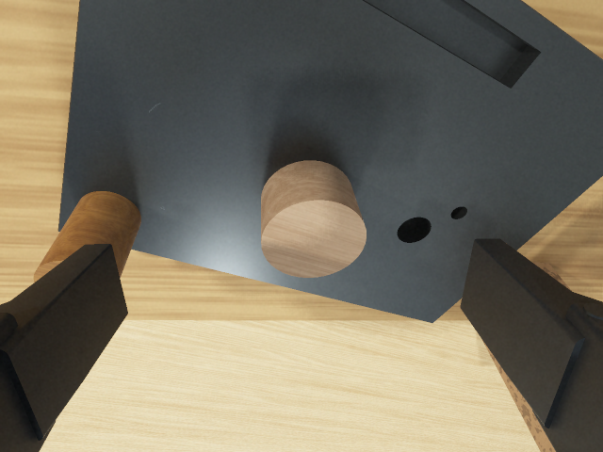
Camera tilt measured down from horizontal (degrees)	49 deg
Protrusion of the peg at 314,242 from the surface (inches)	1 inch
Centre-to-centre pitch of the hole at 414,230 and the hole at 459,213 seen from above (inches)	1 inch
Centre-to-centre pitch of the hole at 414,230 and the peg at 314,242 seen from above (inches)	2 inches
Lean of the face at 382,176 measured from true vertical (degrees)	90 deg
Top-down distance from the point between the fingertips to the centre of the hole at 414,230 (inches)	3 inches
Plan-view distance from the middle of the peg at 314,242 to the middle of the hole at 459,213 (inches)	3 inches
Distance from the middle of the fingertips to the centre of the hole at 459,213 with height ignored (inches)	4 inches
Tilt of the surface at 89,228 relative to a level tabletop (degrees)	90 deg
